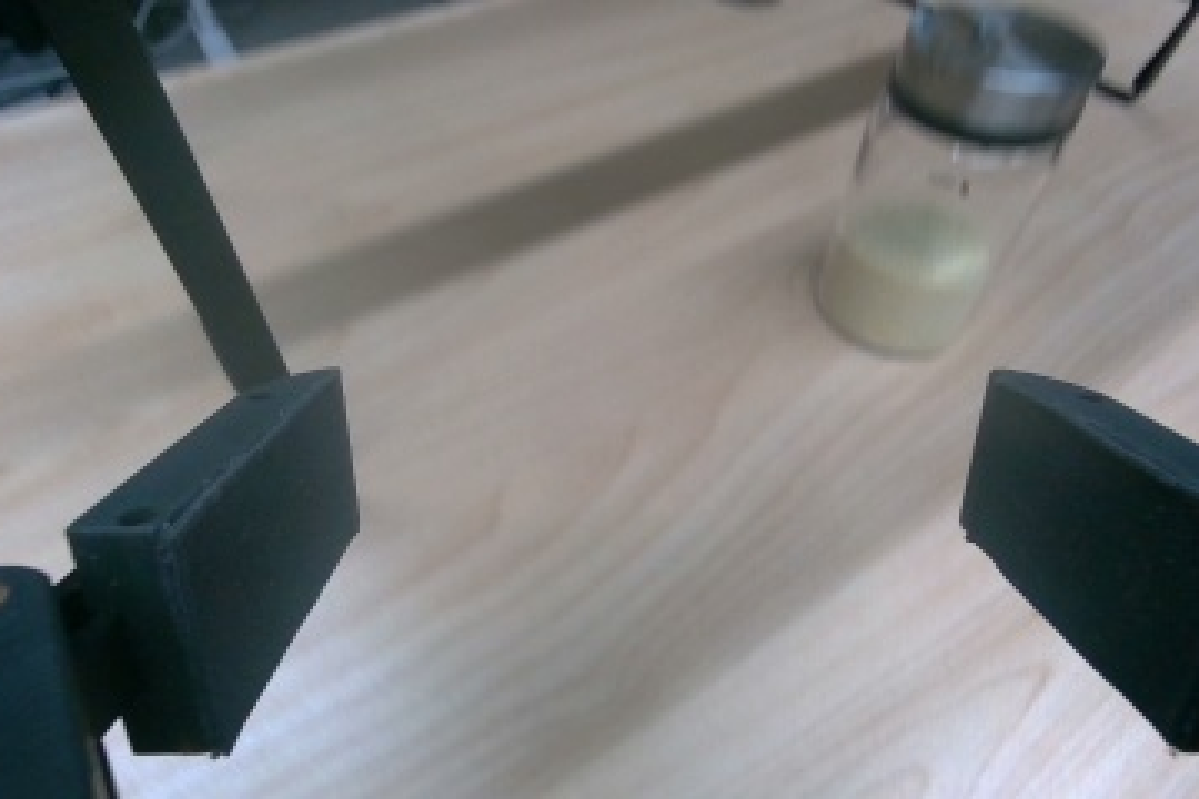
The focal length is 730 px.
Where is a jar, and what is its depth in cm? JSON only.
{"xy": [947, 184], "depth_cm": 23.2}
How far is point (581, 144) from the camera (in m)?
0.37
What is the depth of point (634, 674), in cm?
21.7
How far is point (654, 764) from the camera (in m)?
0.20
